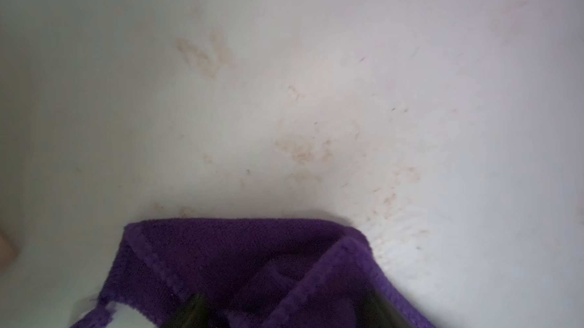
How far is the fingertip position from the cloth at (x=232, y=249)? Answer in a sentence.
Right now, the cloth at (x=232, y=249) is 32 millimeters from the gripper tips.
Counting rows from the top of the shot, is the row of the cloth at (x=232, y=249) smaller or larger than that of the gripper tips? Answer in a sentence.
The row number is smaller for the cloth at (x=232, y=249).
